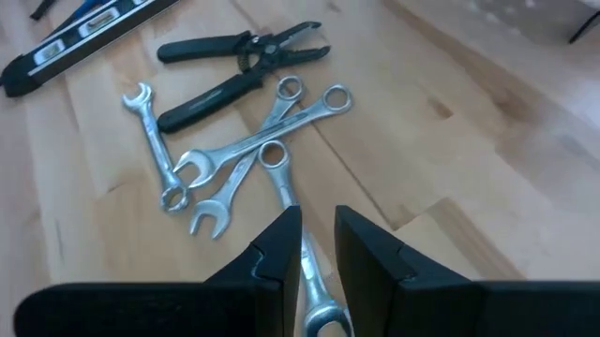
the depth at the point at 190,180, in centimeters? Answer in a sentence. The estimated depth of the point at 190,180 from the camera is 23.0 centimeters.
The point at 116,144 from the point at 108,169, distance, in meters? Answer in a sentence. The real-world distance between the point at 116,144 and the point at 108,169 is approximately 0.024 meters.
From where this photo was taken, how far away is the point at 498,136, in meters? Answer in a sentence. The camera is separated from the point at 498,136 by 0.205 meters.
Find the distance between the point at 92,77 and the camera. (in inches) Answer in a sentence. Along the camera's viewing axis, the point at 92,77 is 11.9 inches out.
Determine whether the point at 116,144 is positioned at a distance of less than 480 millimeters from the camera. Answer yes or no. yes
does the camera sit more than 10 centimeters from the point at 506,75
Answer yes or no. yes
